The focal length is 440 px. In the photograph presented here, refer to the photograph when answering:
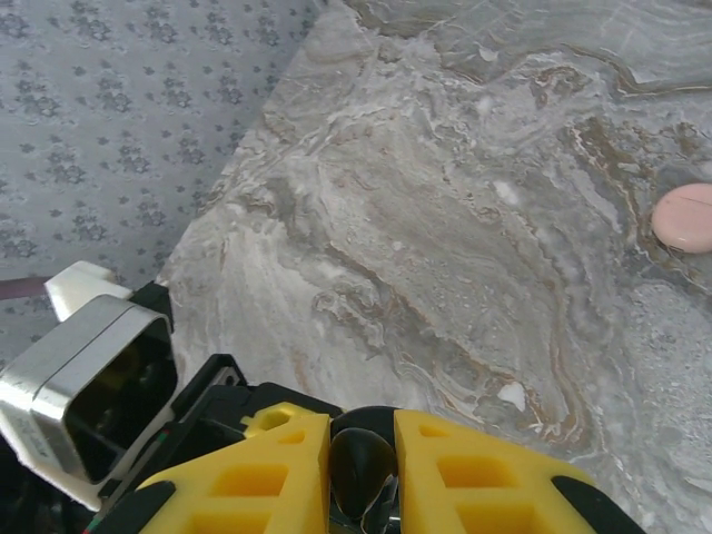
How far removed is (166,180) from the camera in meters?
0.669

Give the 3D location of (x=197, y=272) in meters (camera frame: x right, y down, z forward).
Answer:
(-0.222, 0.006, 0.601)

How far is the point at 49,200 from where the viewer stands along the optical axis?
1.869ft

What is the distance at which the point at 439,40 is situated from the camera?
0.520m

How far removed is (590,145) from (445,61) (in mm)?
211

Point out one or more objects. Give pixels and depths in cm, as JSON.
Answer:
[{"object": "pale pink disc", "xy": [684, 217], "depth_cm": 29.4}]

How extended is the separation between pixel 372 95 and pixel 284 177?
0.155 m

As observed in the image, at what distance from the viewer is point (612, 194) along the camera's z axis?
345mm

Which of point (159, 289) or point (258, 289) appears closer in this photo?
point (159, 289)

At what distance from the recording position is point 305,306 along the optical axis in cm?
47.2

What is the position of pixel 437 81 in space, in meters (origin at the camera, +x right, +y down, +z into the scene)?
(0.092, -0.213, 0.496)

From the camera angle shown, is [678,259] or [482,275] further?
[482,275]

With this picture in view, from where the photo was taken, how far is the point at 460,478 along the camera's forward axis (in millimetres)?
72

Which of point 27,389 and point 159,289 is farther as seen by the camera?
point 159,289

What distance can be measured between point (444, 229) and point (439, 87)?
0.184 meters

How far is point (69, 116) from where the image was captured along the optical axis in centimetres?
55.4

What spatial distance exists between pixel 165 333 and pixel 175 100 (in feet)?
1.973

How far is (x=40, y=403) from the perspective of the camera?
0.107 m
